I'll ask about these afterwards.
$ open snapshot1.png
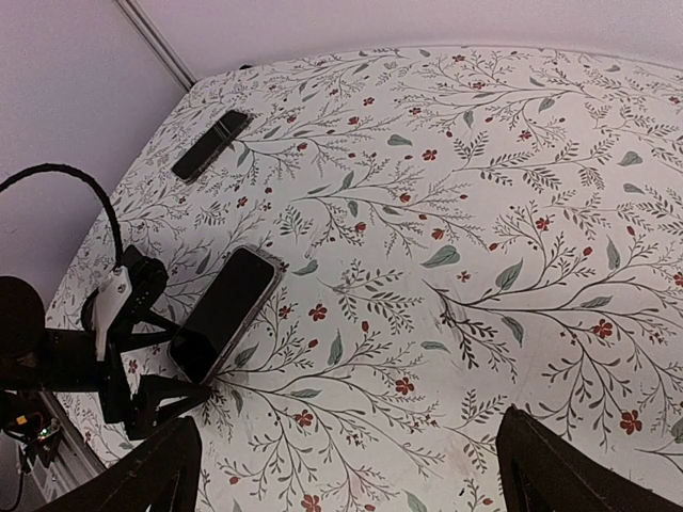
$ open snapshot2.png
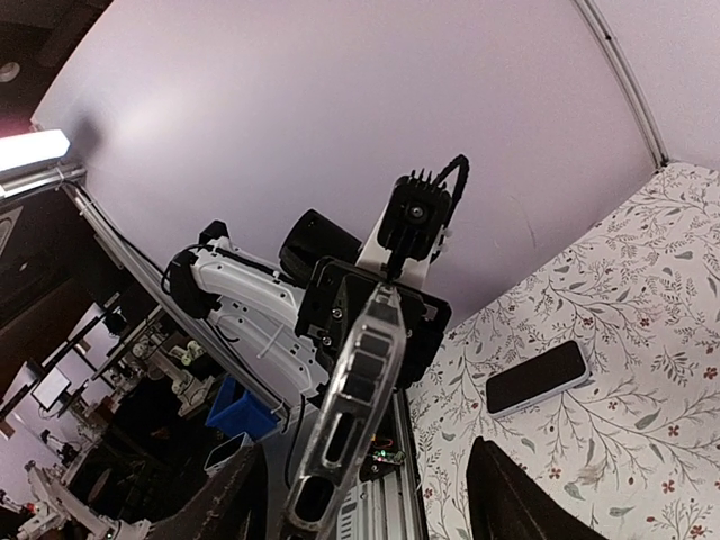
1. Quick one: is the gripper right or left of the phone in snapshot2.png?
left
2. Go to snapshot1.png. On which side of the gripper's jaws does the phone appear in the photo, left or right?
left
